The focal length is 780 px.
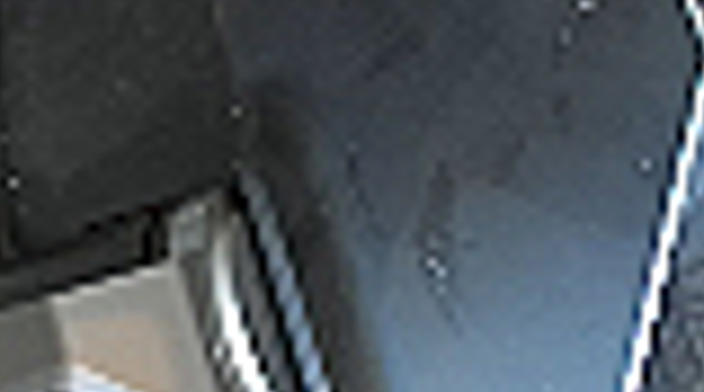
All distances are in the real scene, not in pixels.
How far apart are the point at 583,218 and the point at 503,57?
3.49 inches

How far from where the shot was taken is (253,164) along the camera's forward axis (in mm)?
385

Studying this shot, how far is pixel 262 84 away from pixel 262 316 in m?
0.132

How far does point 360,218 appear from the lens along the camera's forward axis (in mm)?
409

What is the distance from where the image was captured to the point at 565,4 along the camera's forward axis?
0.396 metres

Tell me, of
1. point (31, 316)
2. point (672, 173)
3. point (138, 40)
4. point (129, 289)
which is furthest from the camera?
point (138, 40)

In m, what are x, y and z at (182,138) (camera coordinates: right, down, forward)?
(-0.102, -0.035, 0.462)

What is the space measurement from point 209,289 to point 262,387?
1.98 inches

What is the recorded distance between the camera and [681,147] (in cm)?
38.3

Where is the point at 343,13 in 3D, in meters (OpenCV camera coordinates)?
(-0.005, -0.100, 0.421)

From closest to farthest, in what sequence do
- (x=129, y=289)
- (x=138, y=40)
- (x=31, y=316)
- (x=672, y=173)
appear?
(x=31, y=316), (x=129, y=289), (x=672, y=173), (x=138, y=40)

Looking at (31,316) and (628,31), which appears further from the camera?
(628,31)

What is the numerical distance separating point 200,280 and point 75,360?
0.081 m

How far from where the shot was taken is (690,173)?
382 millimetres

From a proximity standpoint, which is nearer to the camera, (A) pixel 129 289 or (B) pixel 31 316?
(B) pixel 31 316

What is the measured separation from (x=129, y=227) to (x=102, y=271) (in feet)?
0.087

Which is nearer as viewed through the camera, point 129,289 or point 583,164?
point 129,289

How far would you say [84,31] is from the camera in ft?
1.620

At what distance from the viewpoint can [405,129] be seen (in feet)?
1.342

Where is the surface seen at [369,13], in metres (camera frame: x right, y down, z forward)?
(0.009, -0.099, 0.418)

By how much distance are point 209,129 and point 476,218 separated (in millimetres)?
167

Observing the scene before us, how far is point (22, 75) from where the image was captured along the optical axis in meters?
0.501

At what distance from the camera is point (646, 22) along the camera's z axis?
38.9cm
